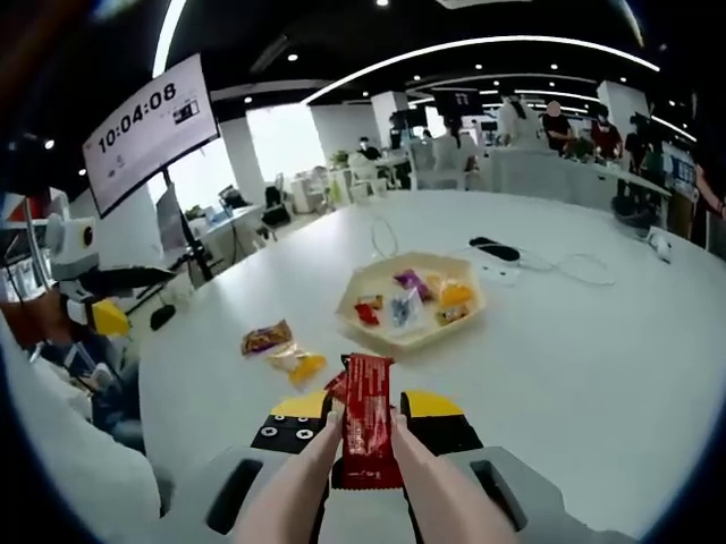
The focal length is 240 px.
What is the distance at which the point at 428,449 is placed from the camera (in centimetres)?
6.1

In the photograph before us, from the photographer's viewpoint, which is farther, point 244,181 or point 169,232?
point 244,181

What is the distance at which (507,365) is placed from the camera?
222 mm

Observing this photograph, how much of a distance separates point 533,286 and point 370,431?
34.8cm

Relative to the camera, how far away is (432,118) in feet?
16.123

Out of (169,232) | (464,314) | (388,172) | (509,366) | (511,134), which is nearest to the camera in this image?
(509,366)

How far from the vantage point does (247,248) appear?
2364 mm

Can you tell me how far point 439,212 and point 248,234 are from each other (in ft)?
7.042

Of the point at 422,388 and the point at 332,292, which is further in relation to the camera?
the point at 332,292

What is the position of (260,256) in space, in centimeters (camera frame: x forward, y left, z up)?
(71.0, 34.2, 7.7)

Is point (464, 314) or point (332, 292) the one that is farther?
point (332, 292)

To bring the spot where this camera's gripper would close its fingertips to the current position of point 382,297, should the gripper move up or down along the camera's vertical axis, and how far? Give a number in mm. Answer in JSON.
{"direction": "up", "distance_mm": 30}

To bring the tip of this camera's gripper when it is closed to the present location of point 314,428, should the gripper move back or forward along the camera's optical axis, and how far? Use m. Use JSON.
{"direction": "back", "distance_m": 0.056}

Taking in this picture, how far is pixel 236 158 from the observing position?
3921 millimetres

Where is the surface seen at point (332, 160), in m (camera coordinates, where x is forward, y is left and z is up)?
(4.040, 0.644, 2.243)

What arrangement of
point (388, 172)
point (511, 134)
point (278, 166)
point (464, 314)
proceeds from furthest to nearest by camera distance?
1. point (278, 166)
2. point (388, 172)
3. point (511, 134)
4. point (464, 314)

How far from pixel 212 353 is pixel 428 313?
362 millimetres

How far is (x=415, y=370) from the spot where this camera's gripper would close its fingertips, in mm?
139

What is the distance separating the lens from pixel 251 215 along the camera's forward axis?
205.0 centimetres

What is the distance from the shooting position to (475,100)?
198.5 cm

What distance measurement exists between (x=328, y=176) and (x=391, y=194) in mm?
3388

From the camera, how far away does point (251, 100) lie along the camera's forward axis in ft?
10.873

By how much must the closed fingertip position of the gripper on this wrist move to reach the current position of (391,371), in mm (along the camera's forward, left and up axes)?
(131, -16, -48)

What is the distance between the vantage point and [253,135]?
400.6cm

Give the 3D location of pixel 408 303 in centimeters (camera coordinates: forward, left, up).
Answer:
(32.6, -5.7, -3.1)

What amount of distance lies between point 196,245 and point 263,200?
4445mm

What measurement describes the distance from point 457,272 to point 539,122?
7.417ft
